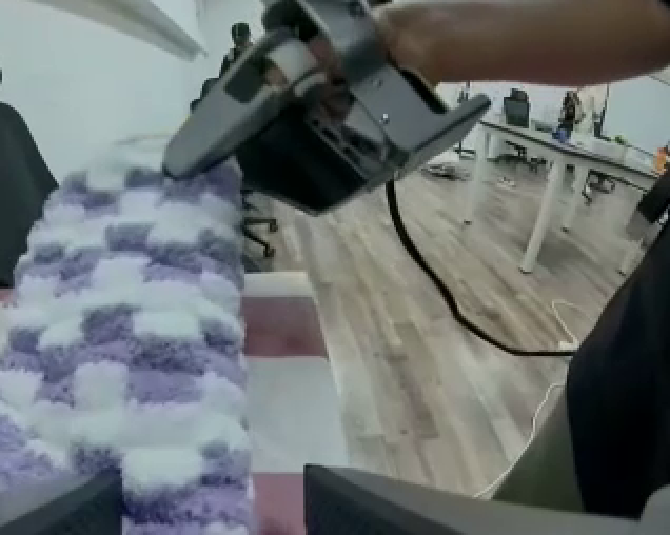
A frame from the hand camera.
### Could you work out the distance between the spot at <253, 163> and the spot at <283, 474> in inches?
7.5 inches

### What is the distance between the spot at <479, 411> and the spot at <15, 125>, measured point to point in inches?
65.3 inches

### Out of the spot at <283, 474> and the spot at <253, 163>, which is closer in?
the spot at <283, 474>

